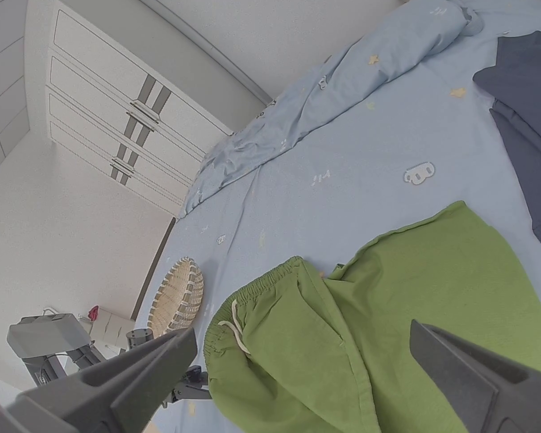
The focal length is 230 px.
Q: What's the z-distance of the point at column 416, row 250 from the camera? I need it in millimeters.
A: 241
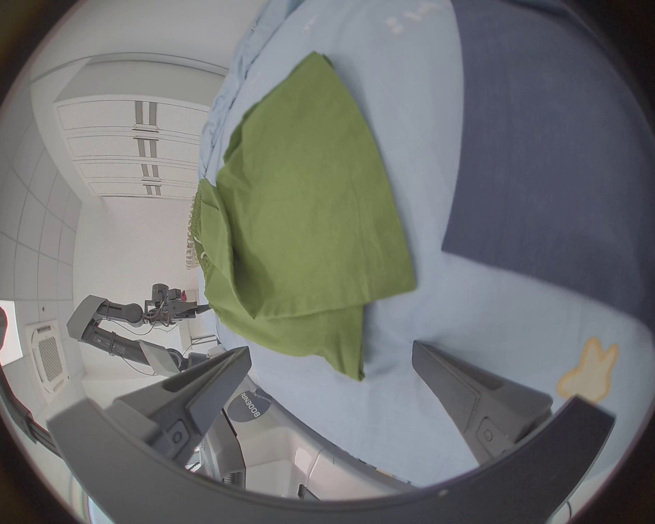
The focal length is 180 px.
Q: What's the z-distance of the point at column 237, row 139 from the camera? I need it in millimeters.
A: 188
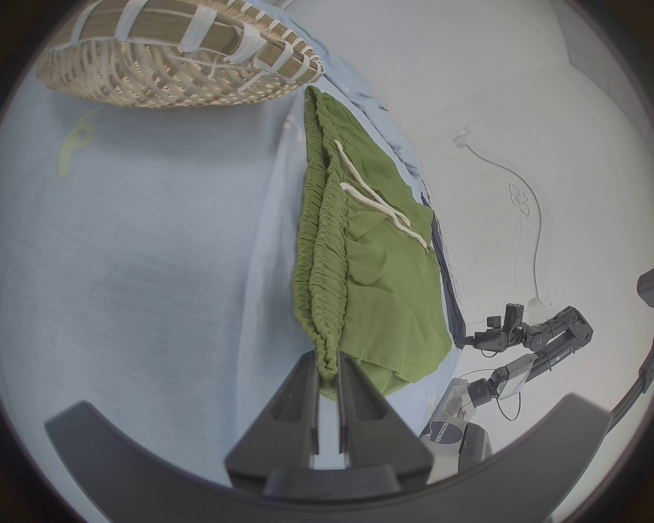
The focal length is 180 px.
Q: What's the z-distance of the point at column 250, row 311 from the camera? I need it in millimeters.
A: 92
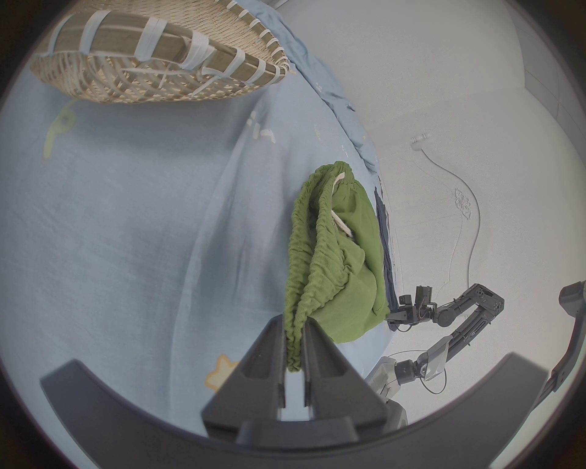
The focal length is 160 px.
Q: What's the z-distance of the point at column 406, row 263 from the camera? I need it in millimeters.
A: 874
